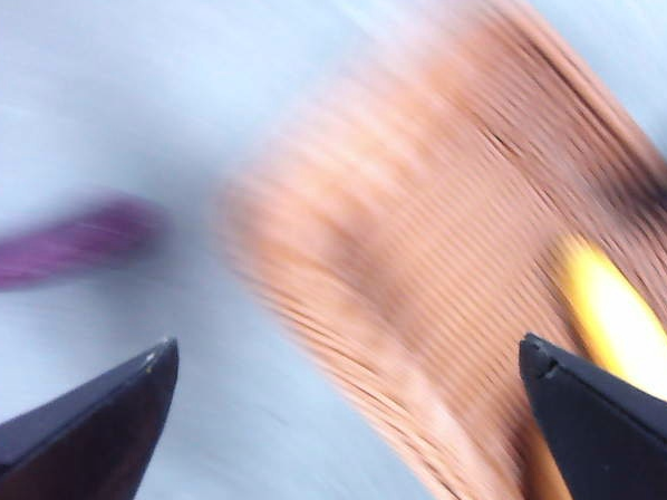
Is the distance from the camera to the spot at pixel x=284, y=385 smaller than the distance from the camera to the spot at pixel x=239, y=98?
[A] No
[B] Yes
[B]
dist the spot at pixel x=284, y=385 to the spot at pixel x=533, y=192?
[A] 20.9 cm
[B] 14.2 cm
[A]
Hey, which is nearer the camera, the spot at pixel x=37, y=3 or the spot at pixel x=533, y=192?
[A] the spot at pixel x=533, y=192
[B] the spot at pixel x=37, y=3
[A]
